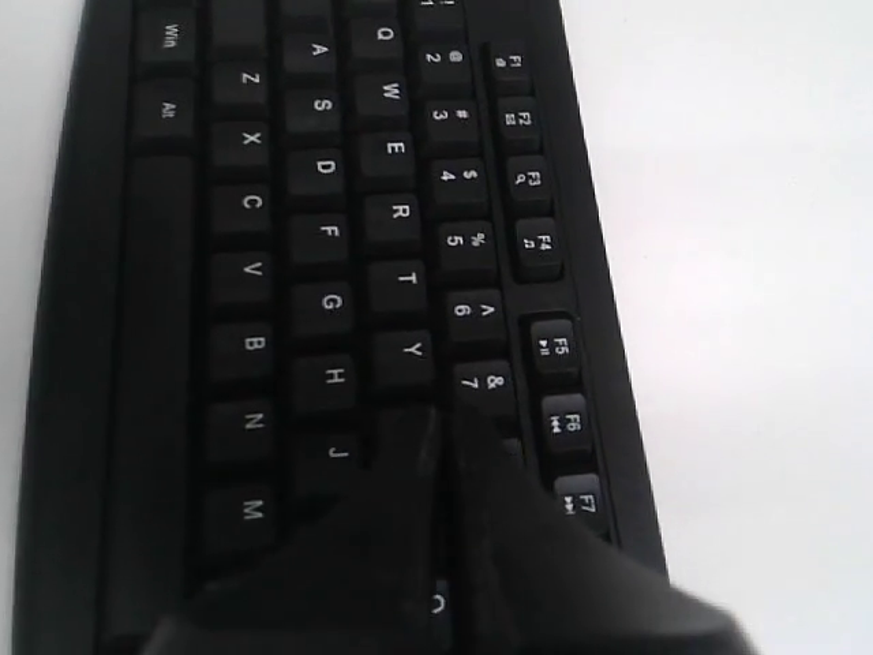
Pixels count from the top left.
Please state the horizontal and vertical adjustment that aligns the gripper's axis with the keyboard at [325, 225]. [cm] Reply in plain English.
Move the gripper 2.9cm to the left and 3.1cm up.
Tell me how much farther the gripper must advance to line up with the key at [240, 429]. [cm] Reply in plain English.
The key at [240, 429]: 3.4cm.
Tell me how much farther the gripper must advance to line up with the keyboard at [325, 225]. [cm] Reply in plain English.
The keyboard: 6.8cm.
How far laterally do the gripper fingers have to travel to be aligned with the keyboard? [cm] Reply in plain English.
Something like 2.9cm to the left.
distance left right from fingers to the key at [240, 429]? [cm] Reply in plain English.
Maybe 4.6cm to the left.
